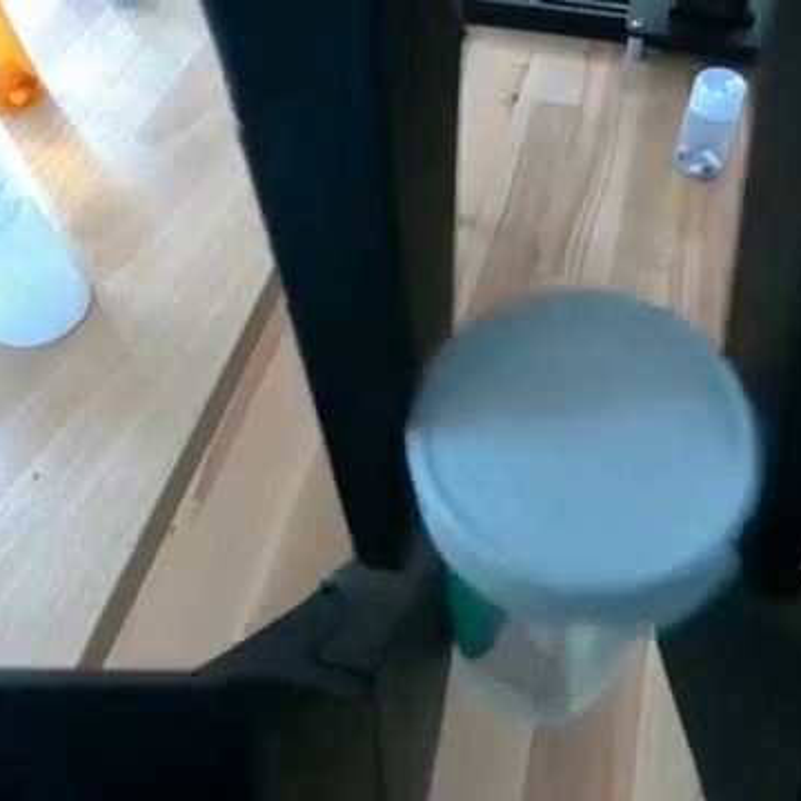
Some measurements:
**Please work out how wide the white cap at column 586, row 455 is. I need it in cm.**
3.3

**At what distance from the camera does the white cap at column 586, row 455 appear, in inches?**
2.7

